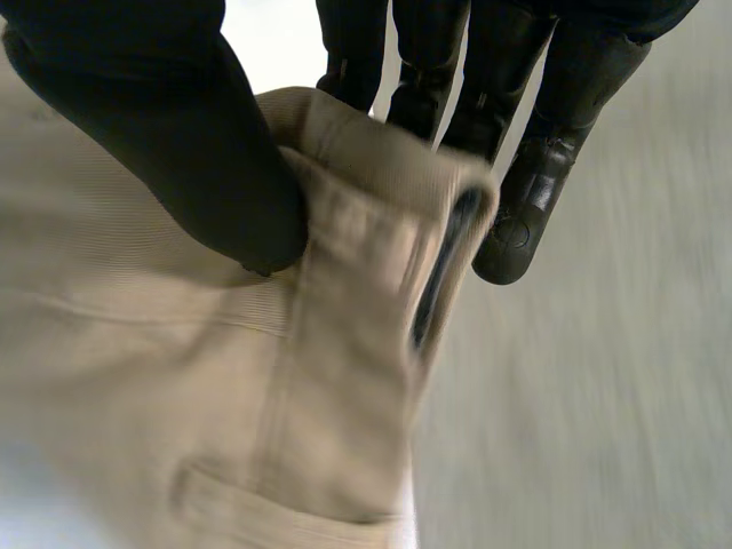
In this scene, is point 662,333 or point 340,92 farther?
point 662,333

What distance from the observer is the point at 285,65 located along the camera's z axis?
18.38 inches

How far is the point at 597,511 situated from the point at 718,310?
28.4 centimetres

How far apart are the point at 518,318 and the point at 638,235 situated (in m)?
0.18

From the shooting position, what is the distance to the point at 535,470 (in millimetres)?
589

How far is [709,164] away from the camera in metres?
0.53

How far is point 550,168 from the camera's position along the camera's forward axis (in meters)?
0.12

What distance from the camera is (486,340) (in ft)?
2.06

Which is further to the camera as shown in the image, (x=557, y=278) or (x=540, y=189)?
(x=557, y=278)

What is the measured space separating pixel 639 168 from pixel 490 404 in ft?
1.19

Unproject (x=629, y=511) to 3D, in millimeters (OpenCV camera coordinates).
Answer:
(325, 292, 541)

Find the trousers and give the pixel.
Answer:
(173, 378)

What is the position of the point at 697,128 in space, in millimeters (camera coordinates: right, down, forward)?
(405, -172, 539)

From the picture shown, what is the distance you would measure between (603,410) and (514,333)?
5.55 inches

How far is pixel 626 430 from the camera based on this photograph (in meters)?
0.55

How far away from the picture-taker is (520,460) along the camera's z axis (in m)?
0.60

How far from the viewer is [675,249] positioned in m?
0.54
